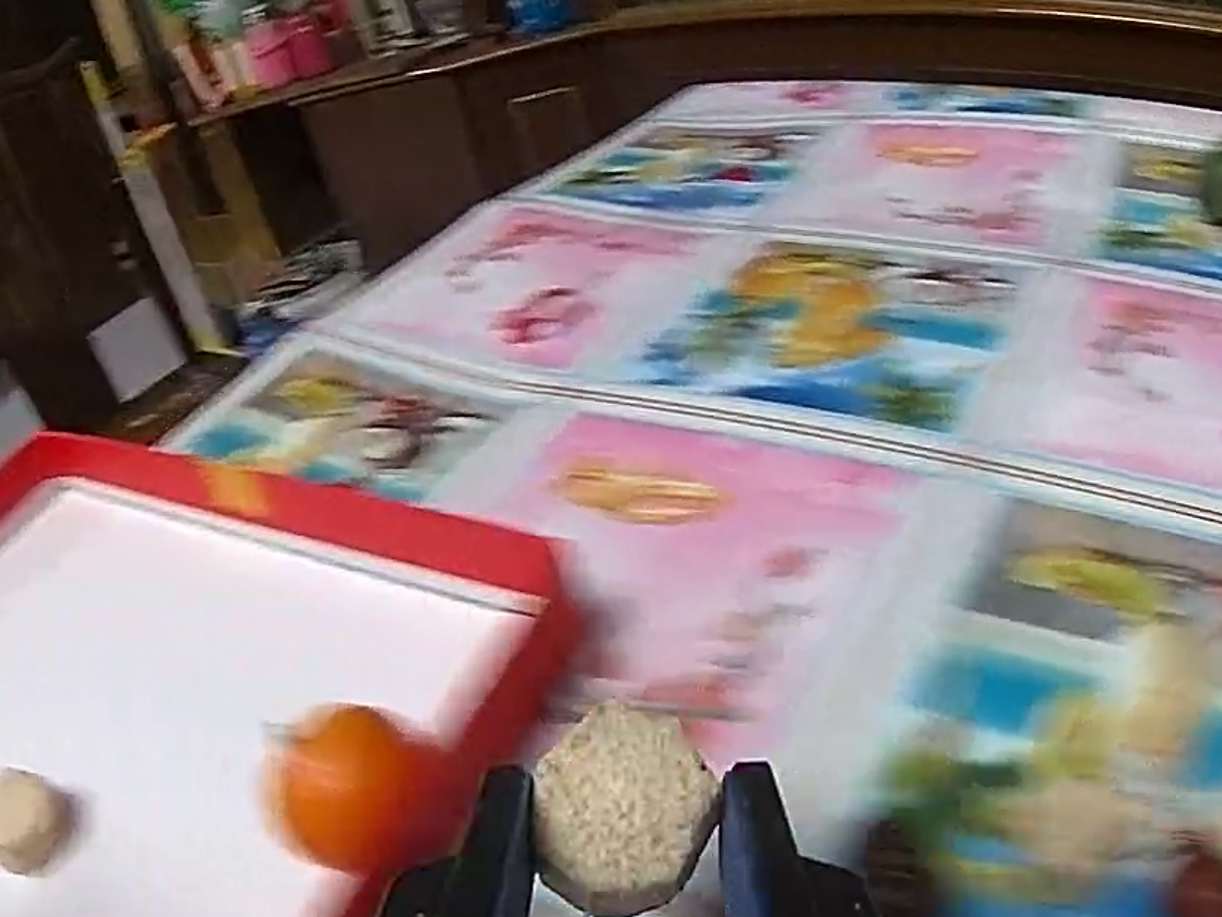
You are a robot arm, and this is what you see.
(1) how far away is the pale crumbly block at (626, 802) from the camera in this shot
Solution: 11.4 cm.
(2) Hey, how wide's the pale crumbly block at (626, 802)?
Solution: 2.6 cm.
